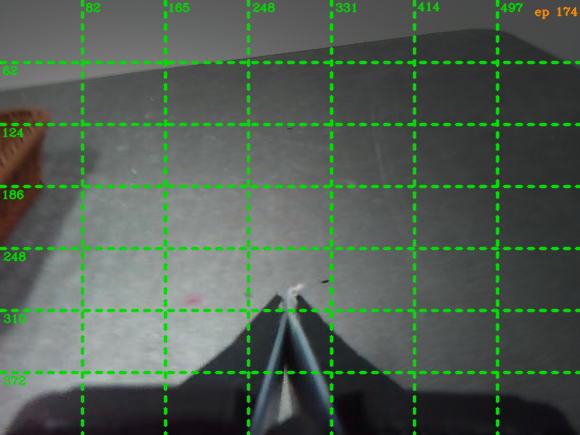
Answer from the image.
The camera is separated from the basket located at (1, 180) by 0.333 meters.
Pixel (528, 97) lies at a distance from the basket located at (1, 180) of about 0.510 meters.
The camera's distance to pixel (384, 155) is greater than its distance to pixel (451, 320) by 0.160 meters.
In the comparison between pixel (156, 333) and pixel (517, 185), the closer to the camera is pixel (156, 333).
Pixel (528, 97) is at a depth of 0.484 meters.
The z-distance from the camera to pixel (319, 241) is 0.326 meters.
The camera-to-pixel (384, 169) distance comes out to 0.398 meters.
